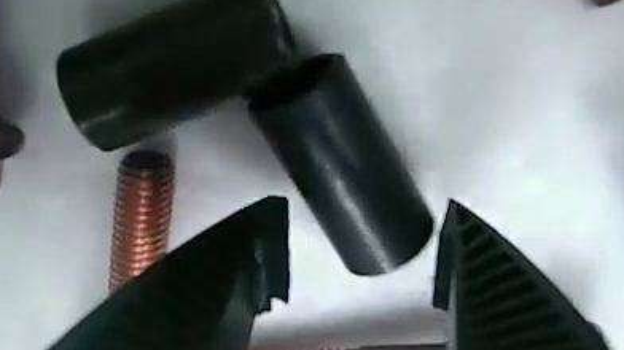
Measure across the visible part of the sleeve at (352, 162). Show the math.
Real size ~ 1.7 cm
Opposite edges: (299, 193), (390, 140)
Size in pixels = sqrt((390 - 299)**2 + (193 - 140)**2) = 105 px
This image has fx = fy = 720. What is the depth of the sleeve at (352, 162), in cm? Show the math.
Depth = focal length * real size / size in pixels = 720 * 1.7 / 105 = 11.7 cm
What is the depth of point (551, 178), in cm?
13.2
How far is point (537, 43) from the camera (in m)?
0.124
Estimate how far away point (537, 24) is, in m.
0.123
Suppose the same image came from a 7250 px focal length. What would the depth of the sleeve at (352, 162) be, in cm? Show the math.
Depth = focal length * real size / size in pixels = 7250 * 1.7 / 105 = 117.4 cm
